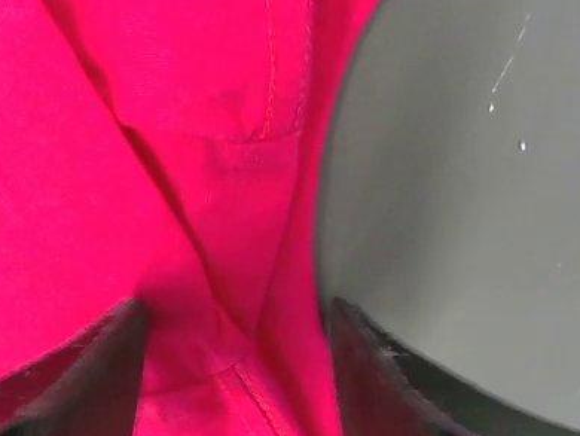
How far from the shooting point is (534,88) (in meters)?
0.132

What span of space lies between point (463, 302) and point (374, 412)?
0.199ft

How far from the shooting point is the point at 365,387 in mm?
104

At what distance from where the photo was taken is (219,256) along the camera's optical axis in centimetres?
12.9

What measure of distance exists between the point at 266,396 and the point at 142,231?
51 mm

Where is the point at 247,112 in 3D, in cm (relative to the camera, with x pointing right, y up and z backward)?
(-0.9, 2.2, -11.9)

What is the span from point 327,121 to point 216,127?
26 millimetres

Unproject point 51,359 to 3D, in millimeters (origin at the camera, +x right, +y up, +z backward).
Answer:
(-41, -24, -97)

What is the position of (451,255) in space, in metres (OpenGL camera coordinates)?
(0.039, -0.009, -0.145)

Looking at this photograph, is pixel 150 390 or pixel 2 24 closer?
pixel 2 24

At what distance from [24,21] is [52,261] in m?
0.052

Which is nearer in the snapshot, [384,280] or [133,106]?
[133,106]

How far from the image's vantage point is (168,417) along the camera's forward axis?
144 millimetres

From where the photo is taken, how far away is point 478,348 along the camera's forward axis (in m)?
0.154

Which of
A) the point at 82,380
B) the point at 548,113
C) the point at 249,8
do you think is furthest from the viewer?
the point at 548,113

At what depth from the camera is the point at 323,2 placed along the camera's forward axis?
120 millimetres

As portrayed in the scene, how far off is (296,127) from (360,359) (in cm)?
4.9

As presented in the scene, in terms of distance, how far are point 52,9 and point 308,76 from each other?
0.053m

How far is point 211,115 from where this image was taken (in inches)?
4.68

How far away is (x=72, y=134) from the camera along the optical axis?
12.2 cm

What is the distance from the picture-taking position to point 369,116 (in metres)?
0.133

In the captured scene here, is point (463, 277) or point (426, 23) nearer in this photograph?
point (426, 23)

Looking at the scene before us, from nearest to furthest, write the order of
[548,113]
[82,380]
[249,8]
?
[82,380]
[249,8]
[548,113]
